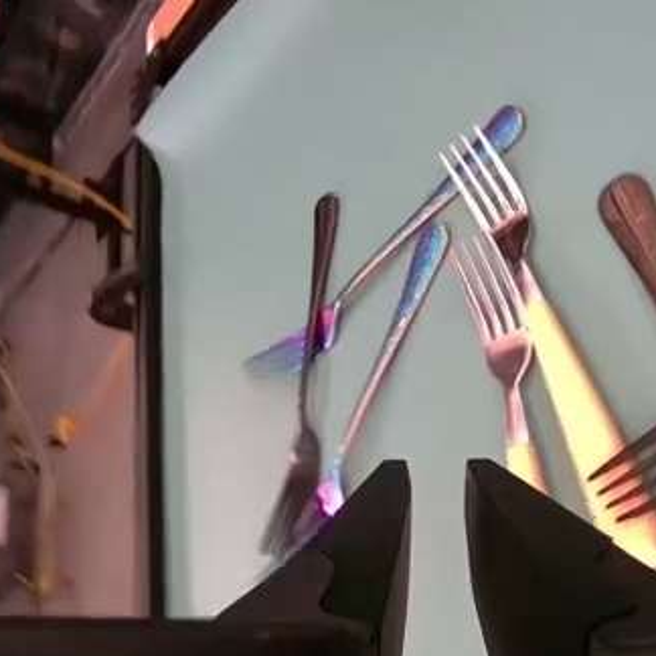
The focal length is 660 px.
the glossy iridescent blue-purple fork near (278, 361) distance along gripper axis:
27.0 centimetres
left/right shift for the glossy iridescent blue-purple fork near (278, 361):
6.7 centimetres to the left
